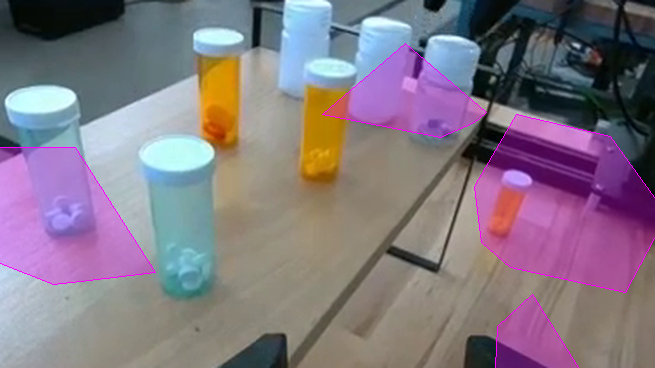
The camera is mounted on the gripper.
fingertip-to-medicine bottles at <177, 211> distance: 0.12m
